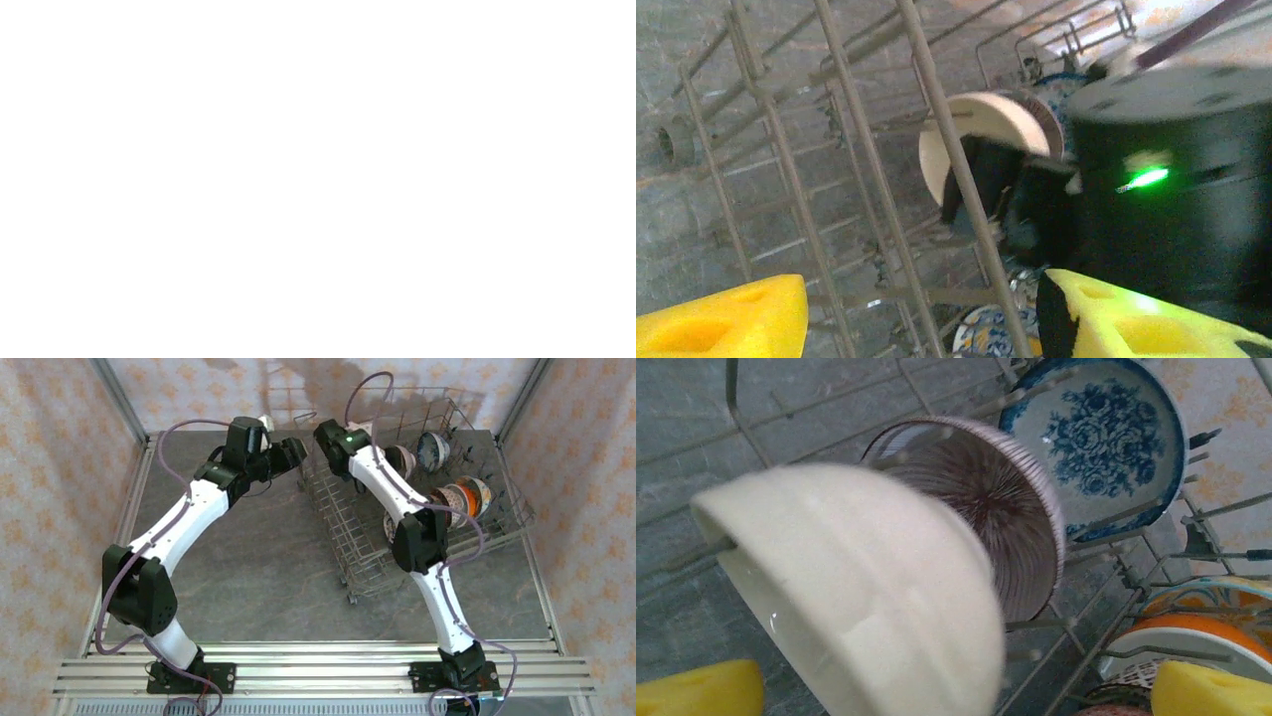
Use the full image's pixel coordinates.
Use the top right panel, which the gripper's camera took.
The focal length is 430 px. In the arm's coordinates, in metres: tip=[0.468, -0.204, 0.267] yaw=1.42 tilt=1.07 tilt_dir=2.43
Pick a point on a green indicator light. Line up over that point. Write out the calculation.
Green indicator light: pixel (1142, 178)
Going straight down, the gripper lands at: (645, 304)
Error right in the picture ≈ 0.050 m
Error up in the picture ≈ 0.029 m
Picture right, in the arm's axes = (cos(yaw), sin(yaw)) = (cos(1.42), sin(1.42)) = (0.150, 0.989)
Picture up, in the arm's axes = (-sin(yaw), cos(yaw)) = (-0.989, 0.150)
Move = error right * picture right + error up * picture up = 0.050 * (0.150, 0.989) + 0.029 * (-0.989, 0.150) = (-0.021, 0.054) m
New position = tip + move = (0.468, -0.204) + (-0.021, 0.054) = (0.447, -0.150) m
Distance to move = sqrt((-0.021)^2 + 0.054^2) = 0.058 m
Already lined up (within 0.02 m)? 0.058 >= 0.02, so no
